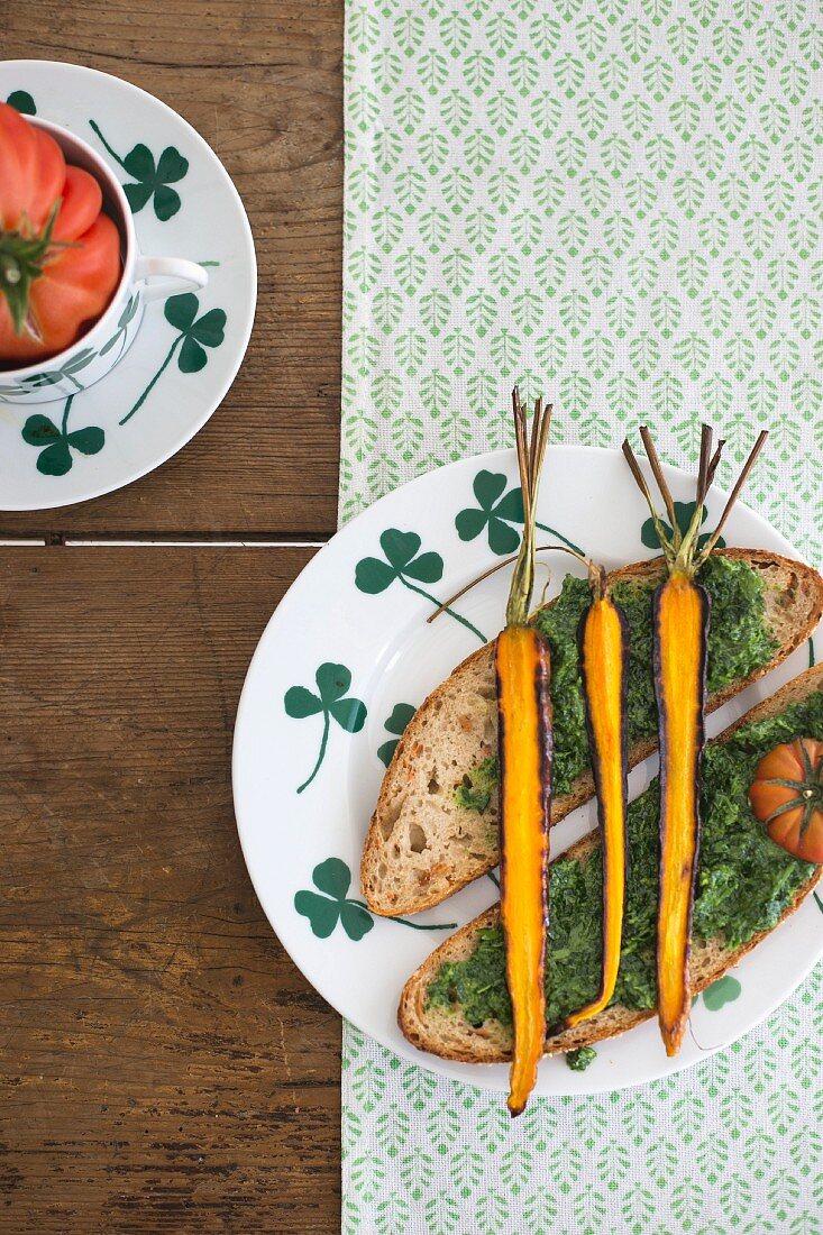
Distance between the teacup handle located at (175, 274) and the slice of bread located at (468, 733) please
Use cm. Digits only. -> 20.0
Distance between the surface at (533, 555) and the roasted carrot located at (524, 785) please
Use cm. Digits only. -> 8.6
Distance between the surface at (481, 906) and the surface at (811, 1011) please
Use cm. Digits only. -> 14.0
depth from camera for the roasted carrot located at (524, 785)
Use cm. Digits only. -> 53.2
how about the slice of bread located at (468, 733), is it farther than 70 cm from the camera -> Nope.
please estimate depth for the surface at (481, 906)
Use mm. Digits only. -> 556
